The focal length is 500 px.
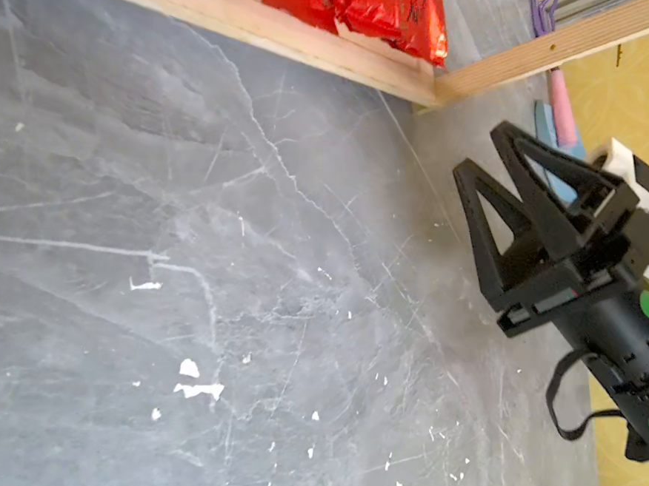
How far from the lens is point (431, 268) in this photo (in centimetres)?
38.8

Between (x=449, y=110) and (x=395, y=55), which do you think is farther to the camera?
(x=449, y=110)

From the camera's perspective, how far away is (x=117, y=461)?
20.6cm

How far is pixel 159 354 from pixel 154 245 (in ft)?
0.144

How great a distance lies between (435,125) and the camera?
419 mm

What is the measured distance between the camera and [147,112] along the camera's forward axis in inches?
9.23

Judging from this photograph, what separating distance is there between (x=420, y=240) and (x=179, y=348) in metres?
0.209

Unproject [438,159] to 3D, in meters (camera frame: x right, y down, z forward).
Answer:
(0.100, -0.068, 0.417)

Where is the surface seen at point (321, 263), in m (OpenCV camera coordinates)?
(0.000, 0.011, 0.300)

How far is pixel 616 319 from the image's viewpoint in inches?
9.72

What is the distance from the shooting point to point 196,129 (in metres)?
0.252

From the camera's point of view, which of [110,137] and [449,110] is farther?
[449,110]

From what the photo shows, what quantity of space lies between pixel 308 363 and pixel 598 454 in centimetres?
63.3

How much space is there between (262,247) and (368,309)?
0.299 ft

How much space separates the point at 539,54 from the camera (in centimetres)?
31.9

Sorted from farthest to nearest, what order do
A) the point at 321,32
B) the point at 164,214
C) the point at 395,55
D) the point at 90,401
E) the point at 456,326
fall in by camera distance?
the point at 456,326, the point at 395,55, the point at 321,32, the point at 164,214, the point at 90,401

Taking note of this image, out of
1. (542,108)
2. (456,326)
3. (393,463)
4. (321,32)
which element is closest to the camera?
(321,32)

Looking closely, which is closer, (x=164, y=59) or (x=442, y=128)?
(x=164, y=59)

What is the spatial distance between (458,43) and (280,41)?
27.9 cm

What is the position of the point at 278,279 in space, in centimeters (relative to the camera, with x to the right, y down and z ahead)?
(-2.3, 1.9, 27.6)

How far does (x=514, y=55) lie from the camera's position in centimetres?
33.0

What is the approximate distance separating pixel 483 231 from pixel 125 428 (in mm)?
208

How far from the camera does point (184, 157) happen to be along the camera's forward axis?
245 millimetres
